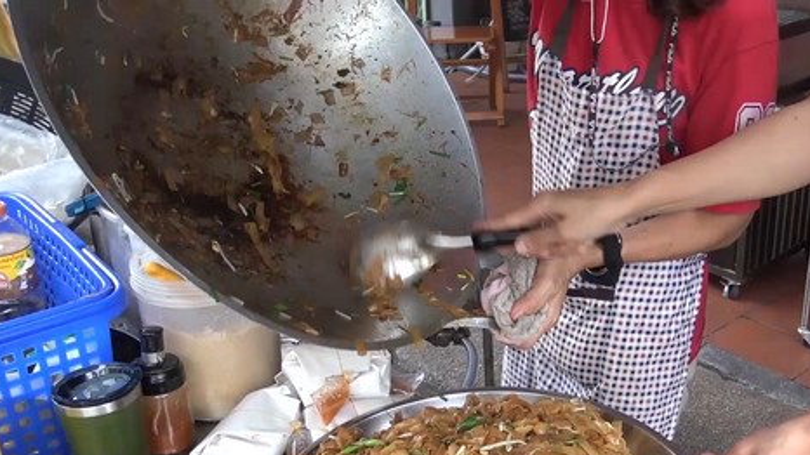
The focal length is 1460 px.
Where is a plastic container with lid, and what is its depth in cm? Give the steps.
Position in the image: (205, 339)
Edges: (132, 256), (252, 391)
Apparent span = sqrt((252 - 132)^2 + (391 - 256)^2) = 181 px
True span: about 25.0 cm
Distance = focal length * true span / apparent span = 1460 * 25.0 / 181 = 201.7 cm
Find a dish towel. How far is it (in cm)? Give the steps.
Position in the image: (508, 296)
Edges: (508, 257), (517, 346)
Apparent span = sqrt((517 - 508)^2 + (346 - 257)^2) = 89 px
True span: about 12.0 cm
Distance = focal length * true span / apparent span = 1460 * 12.0 / 89 = 196.9 cm
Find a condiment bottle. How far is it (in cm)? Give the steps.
Position in the image: (164, 396)
Edges: (152, 327), (174, 454)
Apparent span = sqrt((174 - 152)^2 + (454 - 327)^2) = 129 px
True span: about 17.1 cm
Distance = focal length * true span / apparent span = 1460 * 17.1 / 129 = 193.5 cm
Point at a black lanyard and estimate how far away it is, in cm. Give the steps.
Position in the image: (647, 84)
Edges: (595, 146), (677, 18)
Apparent span = sqrt((677 - 595)^2 + (146 - 18)^2) = 152 px
True span: about 21.9 cm
Distance = focal length * true span / apparent span = 1460 * 21.9 / 152 = 210.4 cm
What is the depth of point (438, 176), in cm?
192.0
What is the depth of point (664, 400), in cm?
230.8
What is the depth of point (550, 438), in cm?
175.4
